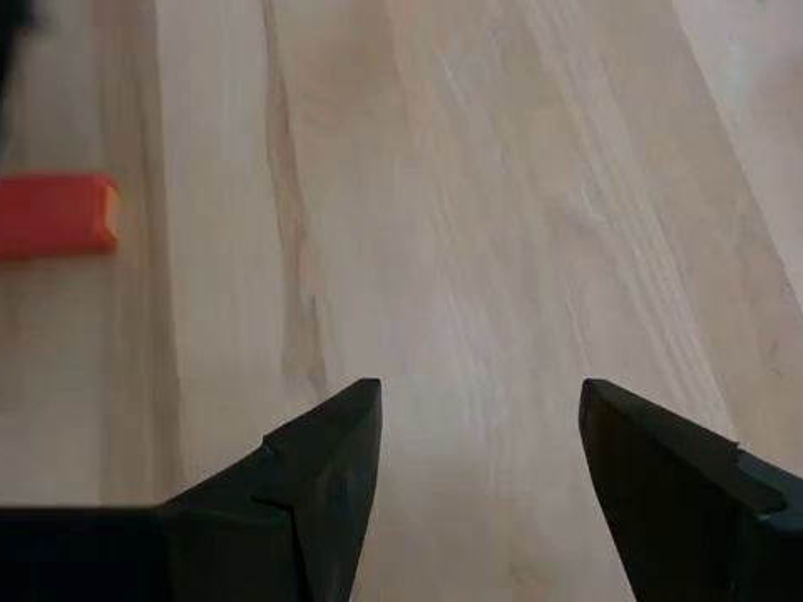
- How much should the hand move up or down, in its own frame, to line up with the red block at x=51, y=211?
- up 22 millimeters
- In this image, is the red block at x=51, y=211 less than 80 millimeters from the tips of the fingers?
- no
